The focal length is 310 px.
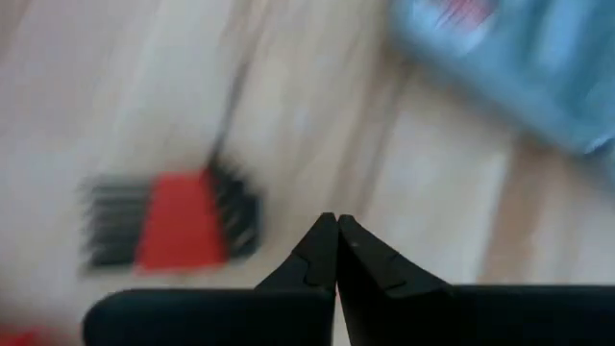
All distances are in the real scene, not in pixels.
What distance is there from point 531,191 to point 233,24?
0.16 metres

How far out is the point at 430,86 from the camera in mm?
142

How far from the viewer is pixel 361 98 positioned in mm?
133

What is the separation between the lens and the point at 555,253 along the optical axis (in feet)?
0.53

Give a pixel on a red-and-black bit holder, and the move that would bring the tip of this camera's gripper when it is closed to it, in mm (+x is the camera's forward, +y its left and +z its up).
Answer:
(178, 223), offset (3, 58, 2)

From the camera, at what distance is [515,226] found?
153 millimetres

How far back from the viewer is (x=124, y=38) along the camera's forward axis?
0.11m

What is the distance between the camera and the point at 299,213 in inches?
4.99

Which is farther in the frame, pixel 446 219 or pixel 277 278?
pixel 446 219

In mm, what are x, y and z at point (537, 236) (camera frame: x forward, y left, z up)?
(158, -117, -31)

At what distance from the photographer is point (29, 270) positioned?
0.10 m

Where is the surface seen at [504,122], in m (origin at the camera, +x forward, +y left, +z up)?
(0.154, -0.097, 0.027)

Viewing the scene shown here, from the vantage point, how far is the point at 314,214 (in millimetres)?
129

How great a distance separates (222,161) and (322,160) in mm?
40

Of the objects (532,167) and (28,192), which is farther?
(532,167)

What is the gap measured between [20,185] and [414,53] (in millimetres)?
158

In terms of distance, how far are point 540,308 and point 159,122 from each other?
0.12 meters

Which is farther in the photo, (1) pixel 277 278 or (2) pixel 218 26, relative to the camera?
(2) pixel 218 26
